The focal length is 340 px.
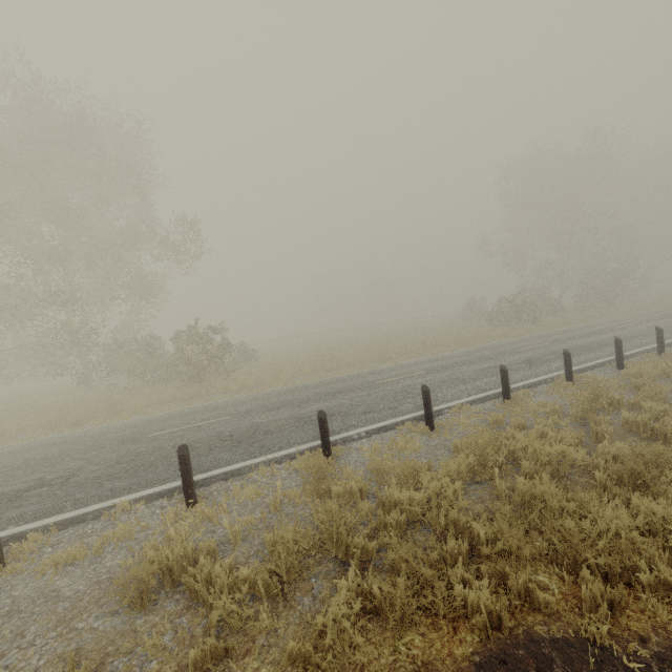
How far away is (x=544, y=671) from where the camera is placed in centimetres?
277

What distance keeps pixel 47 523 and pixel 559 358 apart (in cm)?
1508

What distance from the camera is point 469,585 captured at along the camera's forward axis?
3.54m

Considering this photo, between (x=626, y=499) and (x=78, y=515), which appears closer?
(x=626, y=499)

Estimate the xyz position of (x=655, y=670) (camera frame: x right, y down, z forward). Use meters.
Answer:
(2.54, 2.66, 2.67)

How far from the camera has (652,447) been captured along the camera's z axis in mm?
4816

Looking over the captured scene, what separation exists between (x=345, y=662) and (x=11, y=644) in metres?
3.48

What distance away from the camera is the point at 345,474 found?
6.03 metres

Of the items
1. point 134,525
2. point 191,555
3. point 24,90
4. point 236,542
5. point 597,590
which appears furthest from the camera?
point 24,90

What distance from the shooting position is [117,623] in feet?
11.7

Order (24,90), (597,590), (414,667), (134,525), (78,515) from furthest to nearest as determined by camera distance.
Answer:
(24,90), (78,515), (134,525), (597,590), (414,667)

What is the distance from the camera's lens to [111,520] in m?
5.61

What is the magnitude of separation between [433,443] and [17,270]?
18.3 m

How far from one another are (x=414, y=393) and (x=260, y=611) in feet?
25.2

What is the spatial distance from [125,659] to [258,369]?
17786 mm

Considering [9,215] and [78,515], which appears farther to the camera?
[9,215]

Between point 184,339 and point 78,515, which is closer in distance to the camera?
point 78,515

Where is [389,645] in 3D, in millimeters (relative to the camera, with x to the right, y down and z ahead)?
(495, 2889, 3139)

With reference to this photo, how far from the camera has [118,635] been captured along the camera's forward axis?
11.2ft

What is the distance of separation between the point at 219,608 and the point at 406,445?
4.52 meters

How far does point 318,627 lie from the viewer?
314 centimetres

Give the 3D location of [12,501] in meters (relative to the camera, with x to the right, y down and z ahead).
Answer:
(-6.17, 3.15, 6.40)

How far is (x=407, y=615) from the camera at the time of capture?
126 inches
